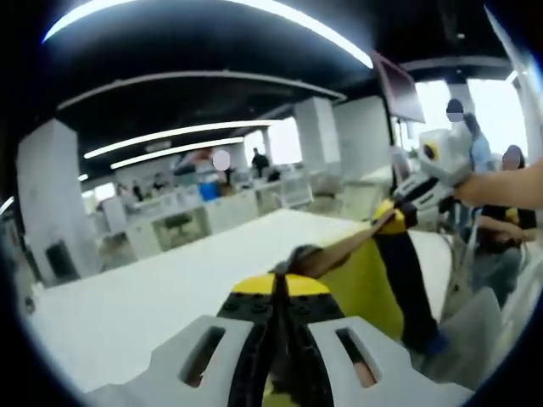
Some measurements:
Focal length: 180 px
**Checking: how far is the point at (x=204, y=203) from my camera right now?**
7.5 feet

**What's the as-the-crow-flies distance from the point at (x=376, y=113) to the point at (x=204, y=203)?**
15.2 feet

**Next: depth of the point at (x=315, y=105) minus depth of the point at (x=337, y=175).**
2.0 feet

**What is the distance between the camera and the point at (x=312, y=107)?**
13.4 feet

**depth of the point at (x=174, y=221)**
9.3 feet

